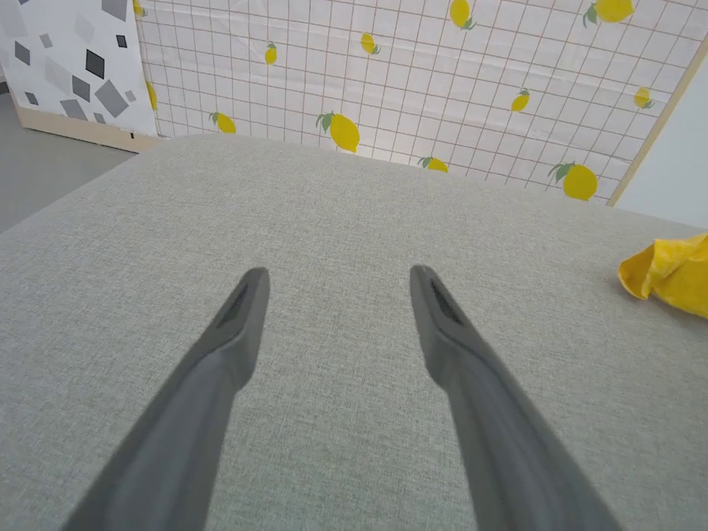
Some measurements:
What's the camera's distance to the lemon-print grid panel at pixel [431, 73], in cm? Round it.
Answer: 79 centimeters
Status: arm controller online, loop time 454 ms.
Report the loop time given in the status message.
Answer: 454 ms
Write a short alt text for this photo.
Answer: Two dark gripper fingers reach over a mostly empty grey surface with a patterned backdrop behind it.
What's the camera's distance to point [298, 206], in cm? Round it.
Answer: 31 centimeters
what is distance between point [494, 399] and the lemon-print grid panel at pixel [431, 73]
Use cm. Round it.
Answer: 87 centimeters
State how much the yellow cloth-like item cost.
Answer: I can't tell its price from the photo.
In this image, is point [489, 134] over 100 centimeters away from the camera?
Answer: no
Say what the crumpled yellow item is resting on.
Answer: The grey fabric-like surface
